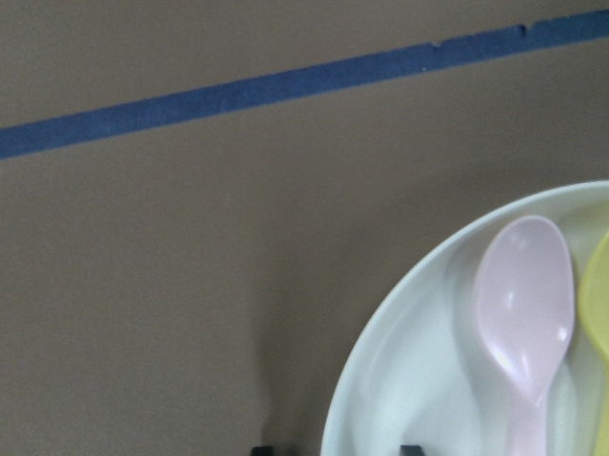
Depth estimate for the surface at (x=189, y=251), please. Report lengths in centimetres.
That's 15.2 centimetres.
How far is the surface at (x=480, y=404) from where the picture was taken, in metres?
That's 0.151 metres.
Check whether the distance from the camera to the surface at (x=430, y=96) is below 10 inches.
Yes.
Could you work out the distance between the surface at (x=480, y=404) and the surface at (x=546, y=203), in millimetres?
approx 71 millimetres
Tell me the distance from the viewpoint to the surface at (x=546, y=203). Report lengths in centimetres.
Close to 14.4 centimetres.
